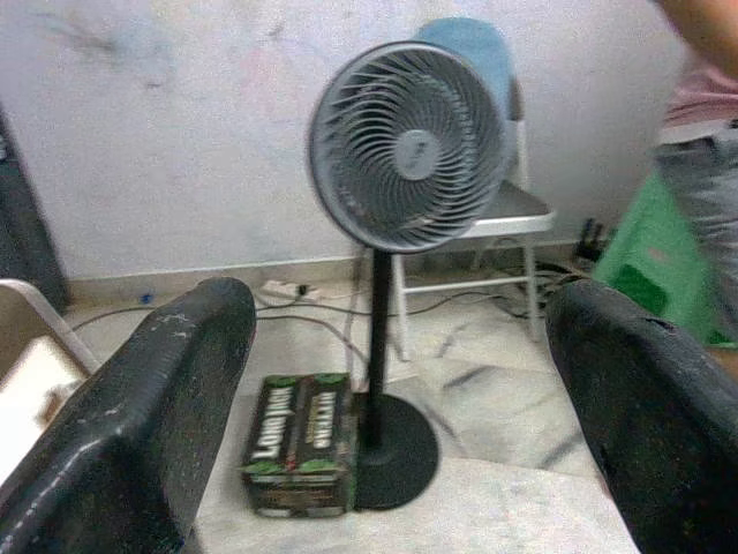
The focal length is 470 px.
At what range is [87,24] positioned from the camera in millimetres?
1055

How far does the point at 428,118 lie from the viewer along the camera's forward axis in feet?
1.90

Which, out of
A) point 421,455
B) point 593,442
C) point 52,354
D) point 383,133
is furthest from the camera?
point 421,455

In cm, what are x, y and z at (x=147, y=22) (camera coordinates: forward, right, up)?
(108.2, -52.1, 58.3)

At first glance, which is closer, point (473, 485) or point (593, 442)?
point (593, 442)

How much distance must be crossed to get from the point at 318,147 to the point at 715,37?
66.5cm

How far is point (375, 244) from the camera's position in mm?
601

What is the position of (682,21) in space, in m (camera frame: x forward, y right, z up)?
(0.768, 0.507, 0.414)

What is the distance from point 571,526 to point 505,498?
12.6 centimetres

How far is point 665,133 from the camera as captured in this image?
89.8 cm

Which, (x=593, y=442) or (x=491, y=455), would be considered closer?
(x=593, y=442)

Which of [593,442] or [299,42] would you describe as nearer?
[593,442]

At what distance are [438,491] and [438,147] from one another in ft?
2.24

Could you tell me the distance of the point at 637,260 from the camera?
3.383 ft

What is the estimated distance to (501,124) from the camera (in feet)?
1.98

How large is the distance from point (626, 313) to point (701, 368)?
0.055 ft

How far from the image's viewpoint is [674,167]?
0.87 metres

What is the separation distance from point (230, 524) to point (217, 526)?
0.074 feet

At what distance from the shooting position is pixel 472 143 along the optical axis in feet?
1.97

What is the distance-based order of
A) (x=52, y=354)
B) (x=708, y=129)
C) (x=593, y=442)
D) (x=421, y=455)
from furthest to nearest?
(x=421, y=455), (x=708, y=129), (x=52, y=354), (x=593, y=442)

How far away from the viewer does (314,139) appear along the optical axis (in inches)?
21.93

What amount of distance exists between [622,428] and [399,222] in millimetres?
542

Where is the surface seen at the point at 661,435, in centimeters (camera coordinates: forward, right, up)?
(6.4, 4.0, -2.2)
